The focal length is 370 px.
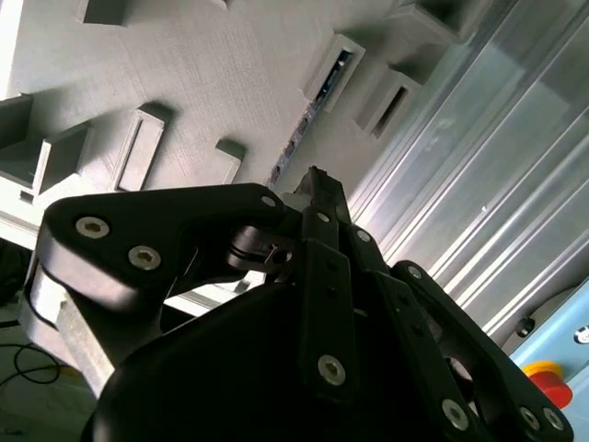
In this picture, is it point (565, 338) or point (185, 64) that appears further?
point (565, 338)

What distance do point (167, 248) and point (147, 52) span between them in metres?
0.158

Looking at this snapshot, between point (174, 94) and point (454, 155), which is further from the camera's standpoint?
point (454, 155)

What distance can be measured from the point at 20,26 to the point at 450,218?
279 millimetres

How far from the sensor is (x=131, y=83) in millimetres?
202

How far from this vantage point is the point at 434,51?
200 millimetres

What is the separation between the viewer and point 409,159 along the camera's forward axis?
9.18 inches

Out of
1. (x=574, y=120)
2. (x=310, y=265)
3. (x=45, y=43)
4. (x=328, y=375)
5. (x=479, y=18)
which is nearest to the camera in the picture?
(x=328, y=375)

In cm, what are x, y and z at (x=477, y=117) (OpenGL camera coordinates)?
(11.3, 6.2, -22.2)

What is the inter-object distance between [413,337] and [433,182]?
177 mm

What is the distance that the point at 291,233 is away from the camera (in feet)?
0.386

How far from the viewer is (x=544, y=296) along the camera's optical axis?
0.284 m

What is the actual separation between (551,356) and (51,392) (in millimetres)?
1689

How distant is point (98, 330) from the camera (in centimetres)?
6.8

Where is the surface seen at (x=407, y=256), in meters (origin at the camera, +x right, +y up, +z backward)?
(0.083, -0.028, -0.266)

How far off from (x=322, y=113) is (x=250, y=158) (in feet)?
0.167

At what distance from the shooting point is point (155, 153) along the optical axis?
8.54 inches

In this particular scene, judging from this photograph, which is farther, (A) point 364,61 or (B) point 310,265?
(A) point 364,61

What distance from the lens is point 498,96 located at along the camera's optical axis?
0.709 feet

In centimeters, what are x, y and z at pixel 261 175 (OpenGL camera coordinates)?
(-2.0, 2.7, -23.0)

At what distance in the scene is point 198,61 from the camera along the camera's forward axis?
0.198 meters

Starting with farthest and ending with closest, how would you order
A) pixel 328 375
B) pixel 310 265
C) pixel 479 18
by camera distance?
1. pixel 479 18
2. pixel 310 265
3. pixel 328 375
